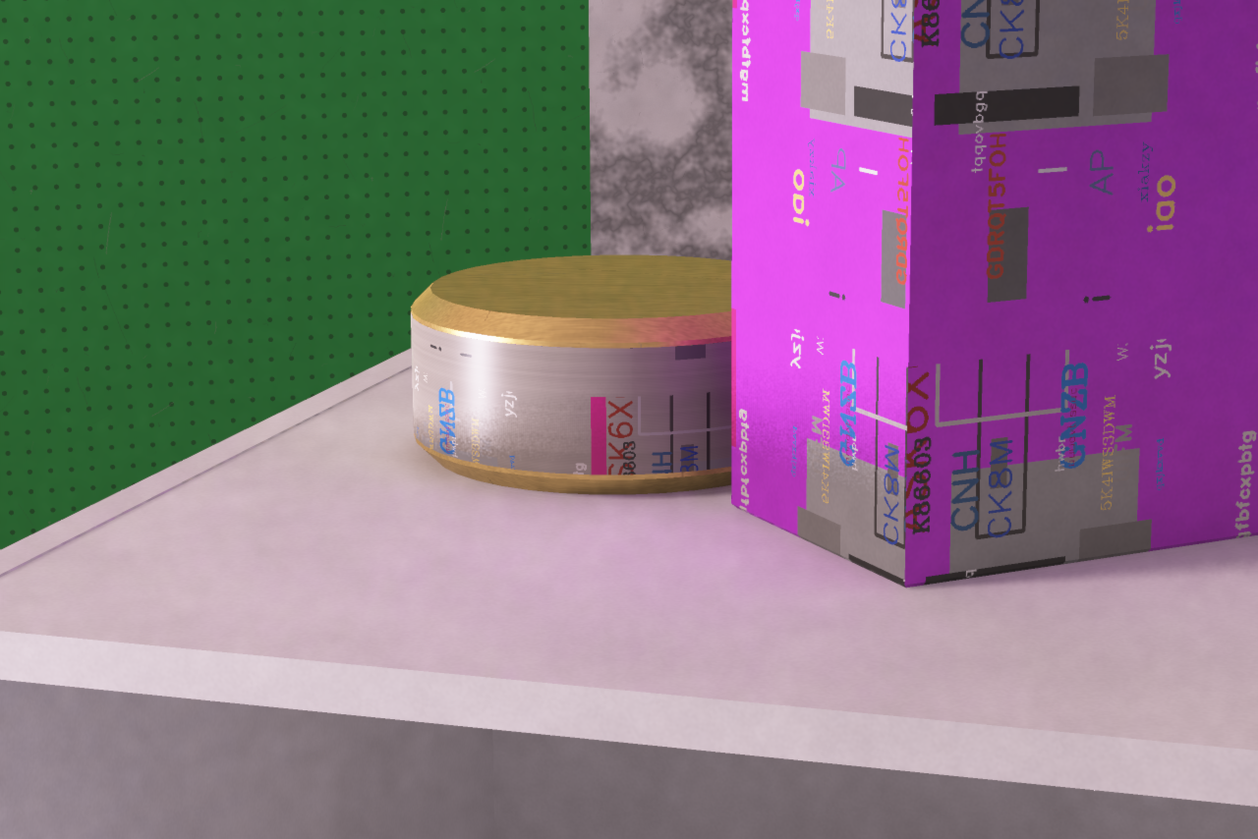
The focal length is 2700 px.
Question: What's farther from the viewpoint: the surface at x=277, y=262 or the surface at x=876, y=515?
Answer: The surface at x=277, y=262

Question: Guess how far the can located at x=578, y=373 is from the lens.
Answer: 52 cm

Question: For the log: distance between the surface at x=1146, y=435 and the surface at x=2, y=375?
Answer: 275 cm

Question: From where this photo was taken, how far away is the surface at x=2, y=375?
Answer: 310 cm

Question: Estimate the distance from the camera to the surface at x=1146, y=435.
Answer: 48 cm

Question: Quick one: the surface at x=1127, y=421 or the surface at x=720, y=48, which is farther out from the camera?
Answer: The surface at x=720, y=48

